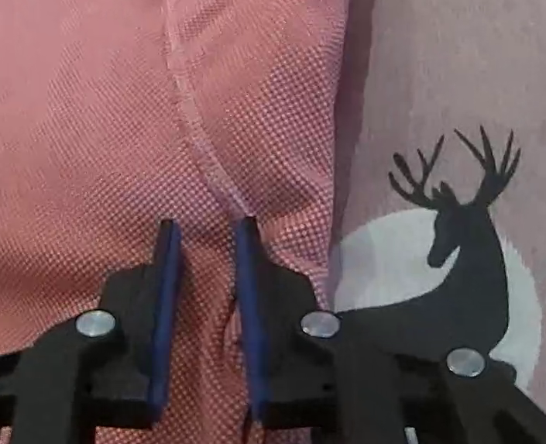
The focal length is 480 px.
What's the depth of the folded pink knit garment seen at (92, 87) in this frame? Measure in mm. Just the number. 148
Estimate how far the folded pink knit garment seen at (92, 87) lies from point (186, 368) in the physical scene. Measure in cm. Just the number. 10
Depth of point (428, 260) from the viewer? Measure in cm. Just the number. 12
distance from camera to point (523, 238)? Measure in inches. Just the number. 4
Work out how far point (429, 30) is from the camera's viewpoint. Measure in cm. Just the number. 15
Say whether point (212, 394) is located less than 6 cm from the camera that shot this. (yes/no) no
